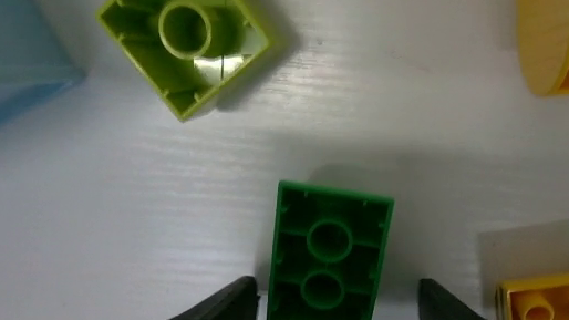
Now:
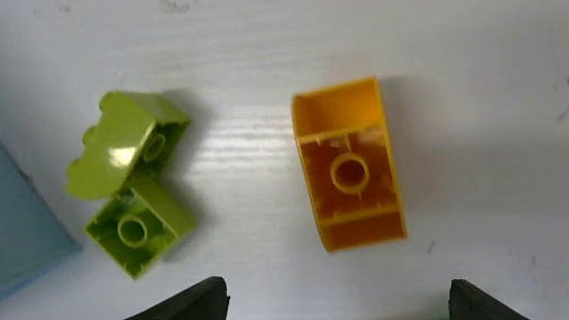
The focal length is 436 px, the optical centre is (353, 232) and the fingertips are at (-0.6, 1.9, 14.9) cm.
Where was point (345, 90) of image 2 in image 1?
out of view
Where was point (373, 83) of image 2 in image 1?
out of view
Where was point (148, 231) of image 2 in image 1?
[213, 35]
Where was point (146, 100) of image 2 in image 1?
out of view
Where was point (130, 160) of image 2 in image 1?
out of view
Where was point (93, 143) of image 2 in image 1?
out of view
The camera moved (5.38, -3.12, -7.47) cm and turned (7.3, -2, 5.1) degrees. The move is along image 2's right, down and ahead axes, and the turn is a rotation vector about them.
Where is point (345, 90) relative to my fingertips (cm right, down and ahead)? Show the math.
Same point in image 1: out of view, so can't triangulate
Depth by eye ≈ 15.6 cm
Right of the camera = (x - centre x) * depth / focal length = (345 - 353) * 15.6 / 436 = -0.3 cm
Down from the camera = (y - centre y) * depth / focal length = (90 - 232) * 15.6 / 436 = -5.1 cm
From the fingertips = (right, down, depth) - fingertips = (-0.3, -5.1, 15.6) - (-0.6, 1.9, 14.9) = (0.3, -7.0, 0.7) cm
Is that point where the fingertips would close? no
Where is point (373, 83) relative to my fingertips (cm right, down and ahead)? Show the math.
Same point in image 1: out of view, so can't triangulate
Depth by eye ≈ 15.6 cm
Right of the camera = (x - centre x) * depth / focal length = (373 - 353) * 15.6 / 436 = 0.7 cm
Down from the camera = (y - centre y) * depth / focal length = (83 - 232) * 15.6 / 436 = -5.3 cm
From the fingertips = (right, down, depth) - fingertips = (0.7, -5.3, 15.6) - (-0.6, 1.9, 14.9) = (1.3, -7.2, 0.7) cm
Is that point where the fingertips would close? no
